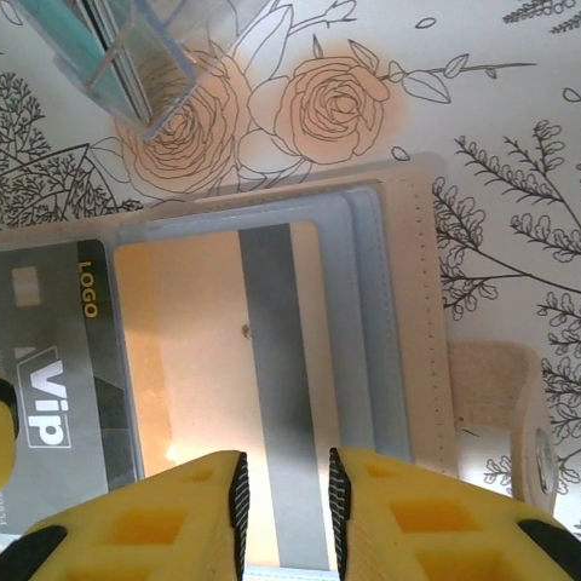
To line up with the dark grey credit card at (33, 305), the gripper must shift left.
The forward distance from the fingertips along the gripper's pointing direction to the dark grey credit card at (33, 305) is 2 in.
